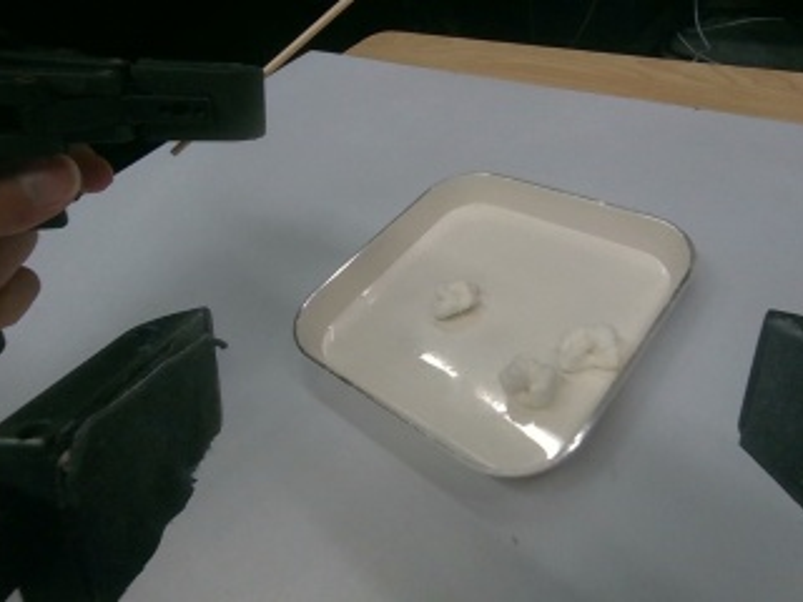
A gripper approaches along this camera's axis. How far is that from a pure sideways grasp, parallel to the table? 44 degrees
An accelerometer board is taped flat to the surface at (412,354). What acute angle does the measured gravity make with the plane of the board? 89 degrees
